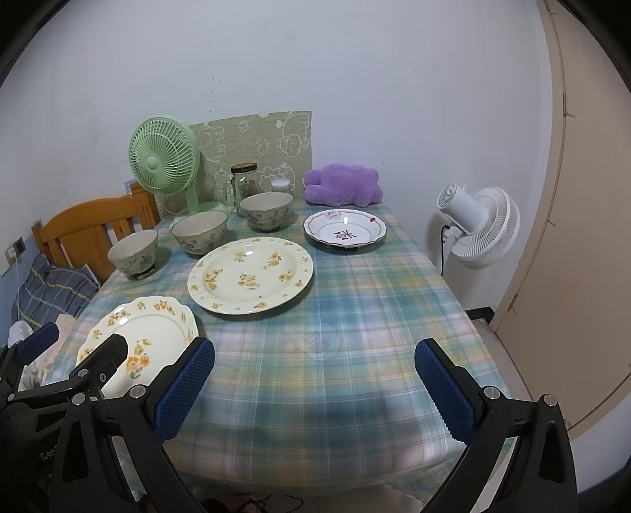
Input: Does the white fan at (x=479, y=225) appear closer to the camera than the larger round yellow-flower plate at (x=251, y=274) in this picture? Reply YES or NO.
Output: NO
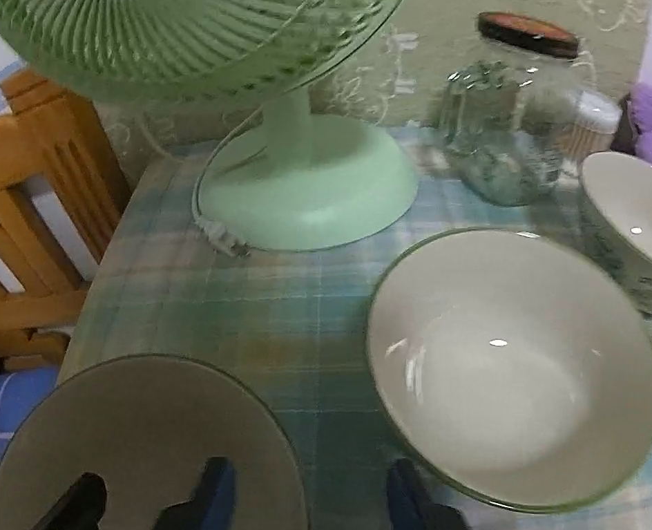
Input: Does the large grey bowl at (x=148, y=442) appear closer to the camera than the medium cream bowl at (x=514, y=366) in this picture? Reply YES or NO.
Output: YES
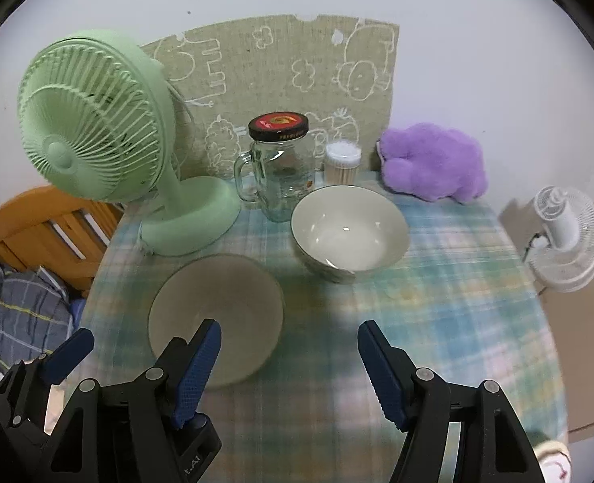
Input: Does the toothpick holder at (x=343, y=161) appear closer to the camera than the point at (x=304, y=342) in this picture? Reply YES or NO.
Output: NO
